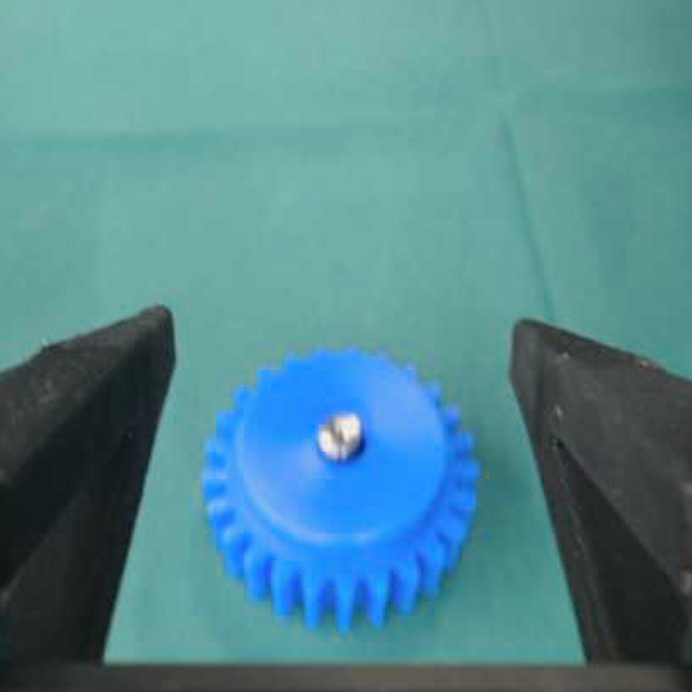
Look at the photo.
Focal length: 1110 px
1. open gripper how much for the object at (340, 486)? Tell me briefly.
About 7.9 centimetres, judging by the image.
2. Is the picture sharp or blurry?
Somewhat blurry, low resolution
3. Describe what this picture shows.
A blue toothed wheel with a silver pin in its middle sits on a creased green surface between two dark gripper fingers.
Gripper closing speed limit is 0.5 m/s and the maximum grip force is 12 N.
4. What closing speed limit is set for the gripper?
0.5 m/s
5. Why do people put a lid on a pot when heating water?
The lid keeps heat in, so the water boils sooner.
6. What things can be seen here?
A blue gear, a metal pin through its centre, two dark gripper fingers and a green surface.
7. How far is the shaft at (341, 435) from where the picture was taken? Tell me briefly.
Depth: 30.6 centimetres.
